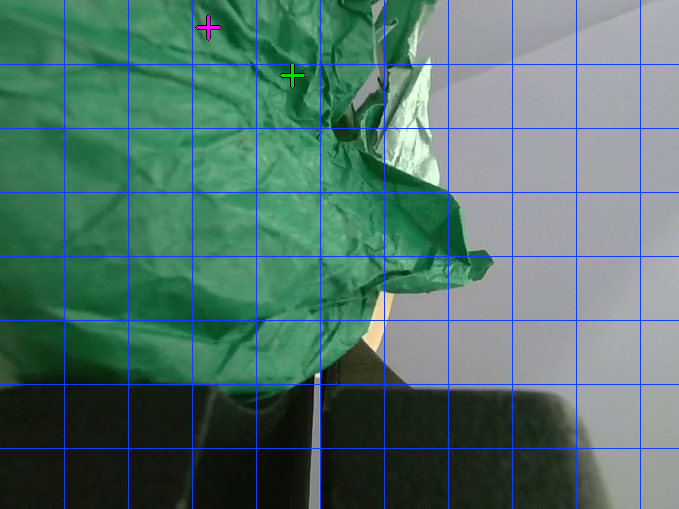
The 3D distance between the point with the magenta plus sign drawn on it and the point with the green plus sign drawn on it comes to 0.017 m.
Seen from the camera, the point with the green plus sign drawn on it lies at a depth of 0.073 m.
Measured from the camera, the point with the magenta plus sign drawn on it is 0.059 m away.
